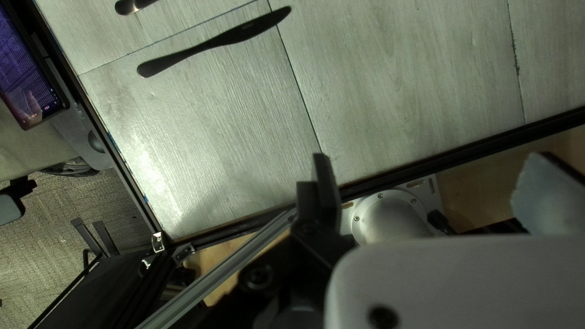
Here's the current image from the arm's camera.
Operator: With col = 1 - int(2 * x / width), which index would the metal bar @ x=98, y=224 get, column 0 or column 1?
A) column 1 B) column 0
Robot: A) column 1
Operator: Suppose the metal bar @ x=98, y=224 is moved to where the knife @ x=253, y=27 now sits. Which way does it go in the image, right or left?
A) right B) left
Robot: A) right
